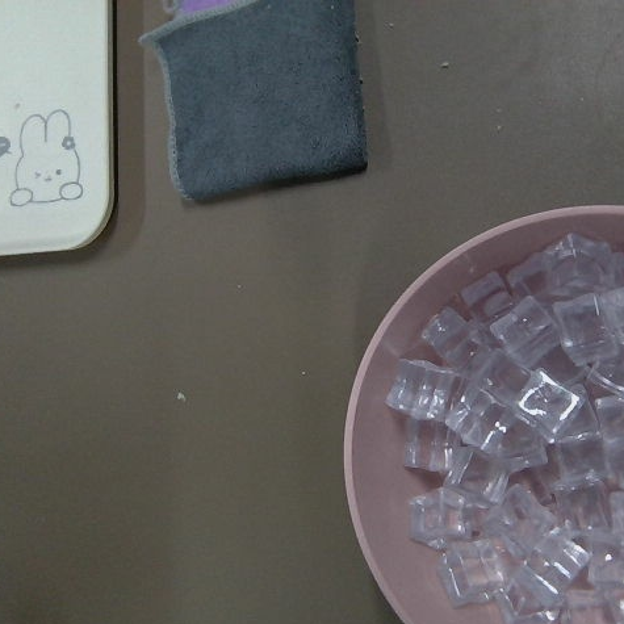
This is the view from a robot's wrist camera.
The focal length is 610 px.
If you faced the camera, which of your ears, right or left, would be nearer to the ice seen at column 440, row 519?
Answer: left
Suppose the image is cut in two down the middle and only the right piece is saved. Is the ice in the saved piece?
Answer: yes
